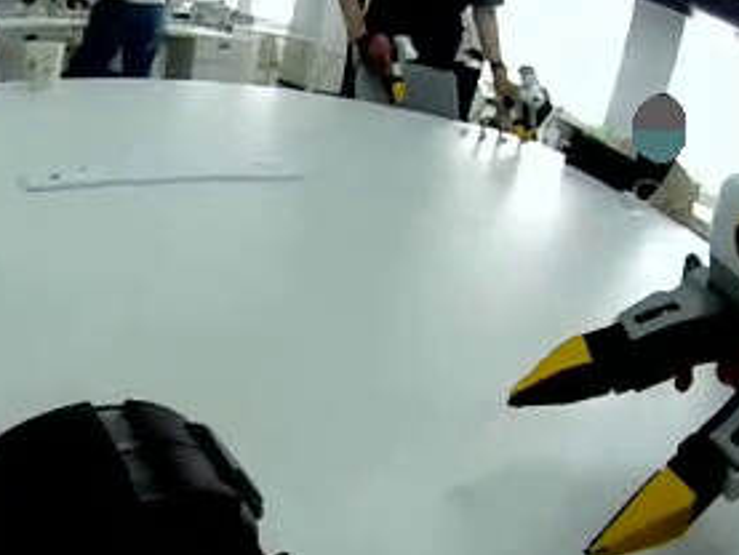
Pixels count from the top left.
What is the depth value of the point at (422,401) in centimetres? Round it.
32 centimetres
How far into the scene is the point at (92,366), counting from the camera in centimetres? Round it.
25 centimetres
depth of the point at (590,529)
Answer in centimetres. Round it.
27 centimetres
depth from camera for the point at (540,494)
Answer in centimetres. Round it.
28 centimetres
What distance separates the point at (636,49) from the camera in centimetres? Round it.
484 centimetres
